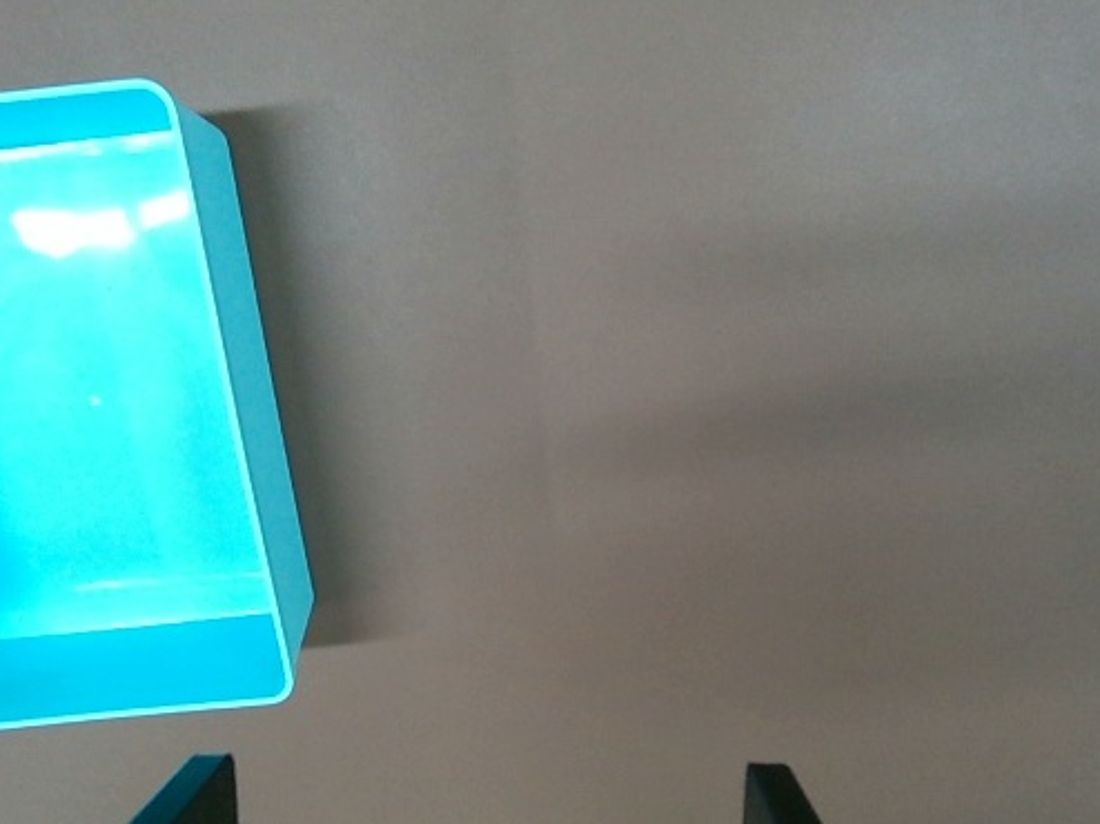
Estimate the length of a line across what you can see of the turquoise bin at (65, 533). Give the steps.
True size ≈ 32.9 cm
Edges: (18, 93), (79, 720)
Apparent size = √((79 − 18)² + (720 − 93)²) = 630 px
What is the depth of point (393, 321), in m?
0.518
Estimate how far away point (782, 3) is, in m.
0.473
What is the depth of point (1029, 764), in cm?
62.7
